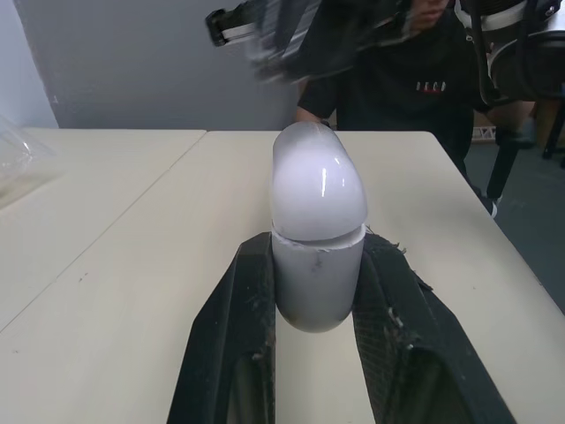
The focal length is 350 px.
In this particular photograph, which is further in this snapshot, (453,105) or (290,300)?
(453,105)

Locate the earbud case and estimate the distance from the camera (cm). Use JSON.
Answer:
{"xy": [319, 265], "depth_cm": 7.1}

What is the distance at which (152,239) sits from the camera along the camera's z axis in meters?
0.332

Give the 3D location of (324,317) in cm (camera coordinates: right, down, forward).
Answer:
(0.9, 2.4, 7.9)

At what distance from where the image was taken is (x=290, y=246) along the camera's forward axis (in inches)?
2.82

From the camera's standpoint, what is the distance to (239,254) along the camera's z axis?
0.077 metres

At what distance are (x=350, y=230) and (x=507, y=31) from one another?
0.260m

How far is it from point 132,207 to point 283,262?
0.361 metres

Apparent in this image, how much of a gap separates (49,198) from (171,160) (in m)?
0.167

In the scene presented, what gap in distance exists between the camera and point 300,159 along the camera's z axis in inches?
2.93

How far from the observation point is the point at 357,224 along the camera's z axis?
7.2 cm

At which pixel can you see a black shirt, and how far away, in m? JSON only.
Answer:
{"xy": [396, 79], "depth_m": 0.853}

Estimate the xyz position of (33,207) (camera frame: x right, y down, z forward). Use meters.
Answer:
(-0.299, -0.007, 0.404)

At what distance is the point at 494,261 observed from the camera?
0.281 m

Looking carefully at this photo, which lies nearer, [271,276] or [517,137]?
[271,276]

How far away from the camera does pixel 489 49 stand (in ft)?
0.851

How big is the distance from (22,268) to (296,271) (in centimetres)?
32.8

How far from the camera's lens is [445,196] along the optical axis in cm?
38.1

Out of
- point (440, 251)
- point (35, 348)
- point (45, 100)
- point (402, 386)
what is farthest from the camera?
point (45, 100)
